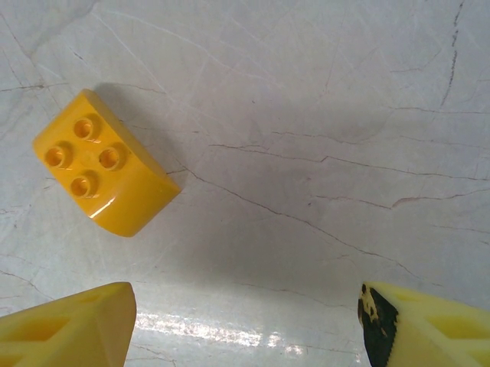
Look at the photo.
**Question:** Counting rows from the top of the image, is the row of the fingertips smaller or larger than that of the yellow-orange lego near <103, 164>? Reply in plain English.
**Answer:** The row number is larger for the fingertips.

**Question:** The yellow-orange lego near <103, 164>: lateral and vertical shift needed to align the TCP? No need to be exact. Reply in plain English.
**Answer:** The lateral and vertical move bringing the gripper in line with the yellow-orange lego near <103, 164> is 6 cm left and 3 cm up.

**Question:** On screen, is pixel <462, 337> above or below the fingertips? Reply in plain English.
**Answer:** In the image, pixel <462, 337> is below the fingertips.

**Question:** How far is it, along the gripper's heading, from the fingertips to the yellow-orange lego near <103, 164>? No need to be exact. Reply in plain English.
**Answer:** In the pointing direction, the distance still to close between the jaws and the yellow-orange lego near <103, 164> is 4 cm.

